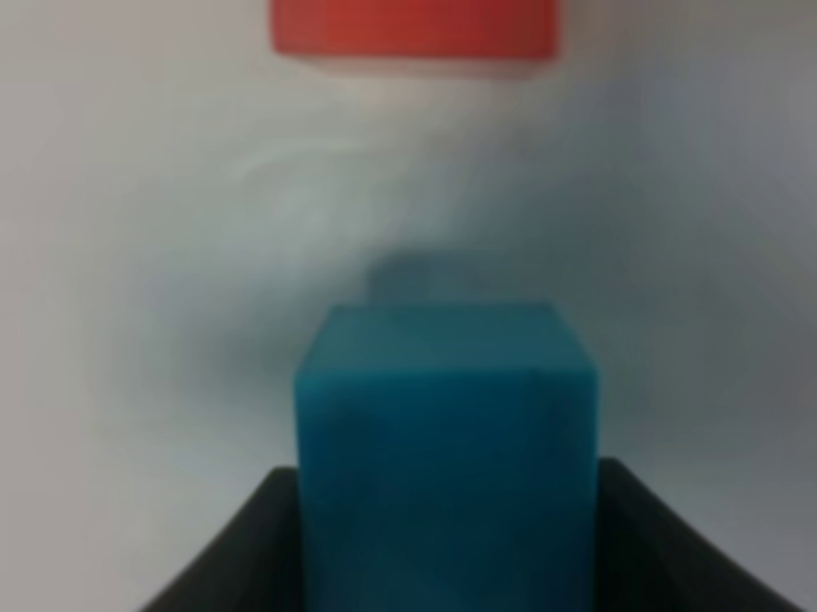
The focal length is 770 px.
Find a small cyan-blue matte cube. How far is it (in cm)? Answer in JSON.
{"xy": [447, 417], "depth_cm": 10.1}
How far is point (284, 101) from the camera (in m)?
0.151
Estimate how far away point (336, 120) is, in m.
0.151
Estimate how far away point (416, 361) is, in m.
0.104
